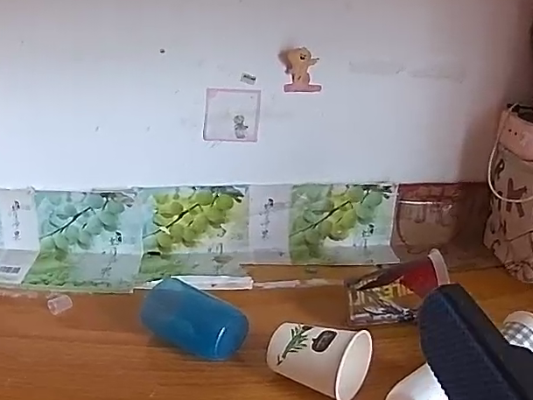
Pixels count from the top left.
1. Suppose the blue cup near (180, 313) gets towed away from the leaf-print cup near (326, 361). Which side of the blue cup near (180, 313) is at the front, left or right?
left
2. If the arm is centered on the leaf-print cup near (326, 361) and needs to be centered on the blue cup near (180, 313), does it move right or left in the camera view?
left
